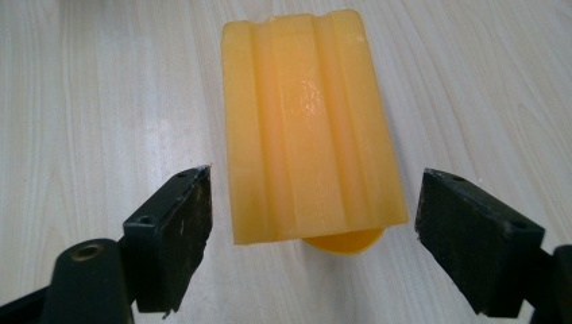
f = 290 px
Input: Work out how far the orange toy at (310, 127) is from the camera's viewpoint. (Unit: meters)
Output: The orange toy at (310, 127) sits about 0.126 meters away.
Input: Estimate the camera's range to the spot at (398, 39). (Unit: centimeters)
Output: The camera is 23.8 centimeters from the spot at (398, 39).
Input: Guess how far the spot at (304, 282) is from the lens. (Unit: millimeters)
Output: Looks like 190 millimeters.
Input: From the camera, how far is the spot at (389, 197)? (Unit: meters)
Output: I'd estimate 0.119 meters.
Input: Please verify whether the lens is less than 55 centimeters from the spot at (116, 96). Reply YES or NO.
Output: YES
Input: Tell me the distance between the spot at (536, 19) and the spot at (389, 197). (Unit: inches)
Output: 9.6 inches
